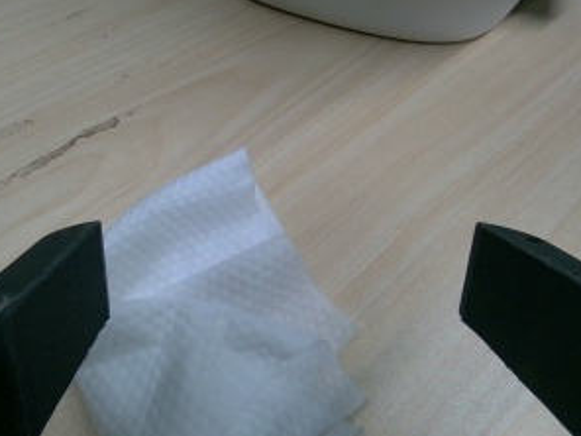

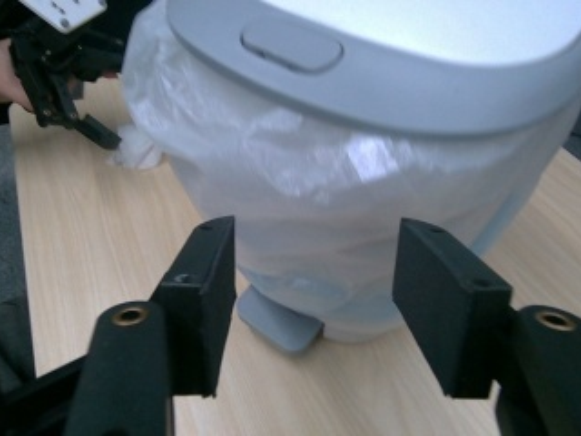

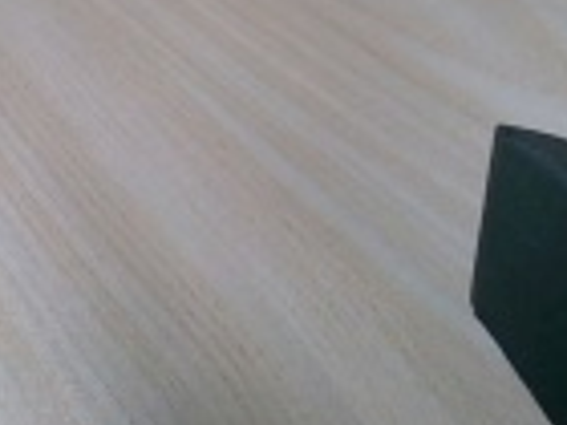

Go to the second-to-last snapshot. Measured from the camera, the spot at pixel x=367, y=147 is 0.137 metres away.
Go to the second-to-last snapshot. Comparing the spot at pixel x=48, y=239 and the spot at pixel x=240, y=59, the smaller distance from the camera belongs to the spot at pixel x=240, y=59.
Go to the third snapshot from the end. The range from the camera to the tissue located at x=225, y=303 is 0.138 metres.
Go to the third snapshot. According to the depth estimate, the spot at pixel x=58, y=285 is 0.152 metres from the camera.
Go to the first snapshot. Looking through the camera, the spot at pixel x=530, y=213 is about 0.182 metres away.
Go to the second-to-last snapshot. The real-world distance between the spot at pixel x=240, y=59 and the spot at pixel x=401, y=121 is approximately 0.063 metres.
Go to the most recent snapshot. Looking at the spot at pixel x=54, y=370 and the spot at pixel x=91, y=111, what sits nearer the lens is the spot at pixel x=54, y=370.
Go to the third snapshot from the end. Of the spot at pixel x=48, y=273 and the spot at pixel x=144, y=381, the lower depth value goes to the spot at pixel x=48, y=273.
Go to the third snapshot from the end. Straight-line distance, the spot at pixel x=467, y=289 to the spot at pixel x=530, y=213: 0.103 metres.
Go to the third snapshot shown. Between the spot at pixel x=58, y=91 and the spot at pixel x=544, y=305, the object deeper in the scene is the spot at pixel x=58, y=91.
